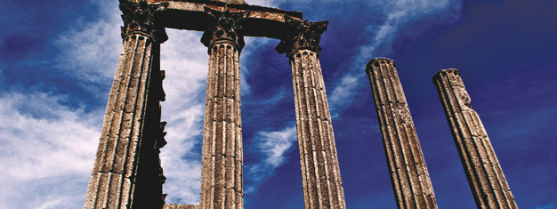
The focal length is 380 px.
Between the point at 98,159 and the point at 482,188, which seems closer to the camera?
the point at 98,159

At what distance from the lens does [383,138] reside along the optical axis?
43.1ft

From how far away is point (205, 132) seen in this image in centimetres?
1061

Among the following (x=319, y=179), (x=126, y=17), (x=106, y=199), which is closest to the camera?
(x=106, y=199)

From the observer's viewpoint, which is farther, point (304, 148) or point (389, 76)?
point (389, 76)

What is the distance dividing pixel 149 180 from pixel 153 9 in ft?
24.6

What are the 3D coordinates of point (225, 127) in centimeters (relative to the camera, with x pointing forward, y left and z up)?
(1057, 148, -65)

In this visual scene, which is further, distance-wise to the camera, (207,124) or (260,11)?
(260,11)

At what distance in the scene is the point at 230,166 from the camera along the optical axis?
9.88 m

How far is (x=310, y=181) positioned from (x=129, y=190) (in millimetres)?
4567

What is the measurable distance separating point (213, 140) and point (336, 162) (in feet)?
11.6

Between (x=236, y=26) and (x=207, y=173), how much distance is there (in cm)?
572

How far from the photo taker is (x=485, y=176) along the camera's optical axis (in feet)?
42.7

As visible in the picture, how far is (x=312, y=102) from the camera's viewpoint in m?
11.9

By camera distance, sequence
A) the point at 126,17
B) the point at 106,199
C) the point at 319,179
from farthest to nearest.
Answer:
the point at 126,17, the point at 319,179, the point at 106,199

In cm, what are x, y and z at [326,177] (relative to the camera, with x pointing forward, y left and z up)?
(1022, -131, -197)

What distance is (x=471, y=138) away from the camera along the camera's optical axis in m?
14.0

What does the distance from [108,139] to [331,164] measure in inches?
231

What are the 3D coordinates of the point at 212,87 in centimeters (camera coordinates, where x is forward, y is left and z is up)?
(1155, 202, 52)

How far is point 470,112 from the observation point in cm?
1470

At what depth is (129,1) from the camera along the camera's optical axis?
40.4 ft

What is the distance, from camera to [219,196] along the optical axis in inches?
367

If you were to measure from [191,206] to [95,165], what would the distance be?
10667 millimetres
